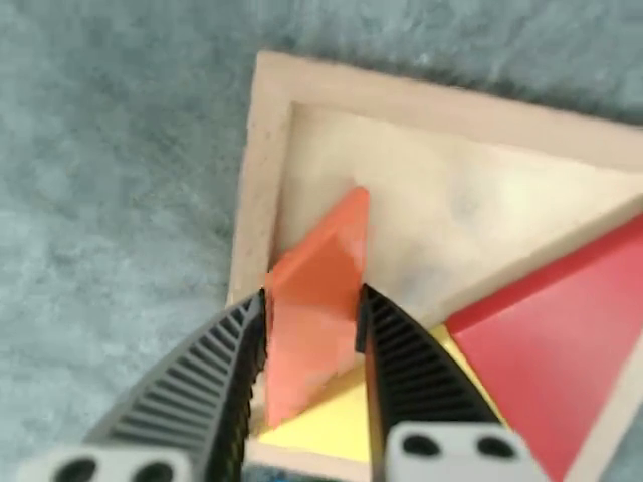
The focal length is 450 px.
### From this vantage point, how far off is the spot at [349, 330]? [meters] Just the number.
0.130

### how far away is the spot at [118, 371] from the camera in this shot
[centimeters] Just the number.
15.2

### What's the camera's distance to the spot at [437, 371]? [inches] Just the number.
3.7

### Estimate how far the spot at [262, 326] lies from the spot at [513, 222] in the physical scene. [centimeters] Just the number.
7.2

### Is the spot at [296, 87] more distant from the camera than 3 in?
yes

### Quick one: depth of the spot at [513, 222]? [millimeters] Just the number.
121

